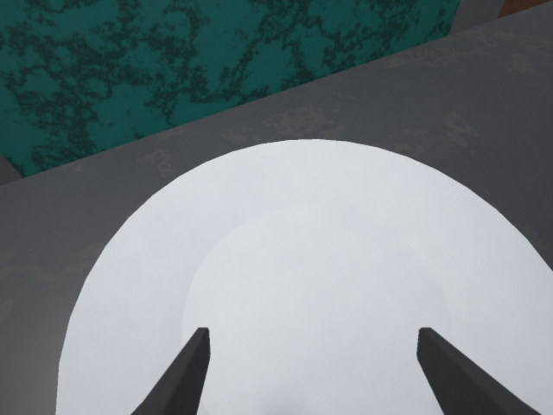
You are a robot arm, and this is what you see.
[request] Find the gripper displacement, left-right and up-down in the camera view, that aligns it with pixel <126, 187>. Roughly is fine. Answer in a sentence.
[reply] Aligning the claw with pixel <126, 187> in the gripper's frame takes 0.11 m left and 0.03 m up.
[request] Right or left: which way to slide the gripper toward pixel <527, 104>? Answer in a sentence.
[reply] To grasp pixel <527, 104>, the jaws have to slide right.
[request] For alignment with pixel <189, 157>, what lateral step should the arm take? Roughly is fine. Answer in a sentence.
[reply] I need to move sideways to line up with pixel <189, 157>, and the move is 0.07 m left.
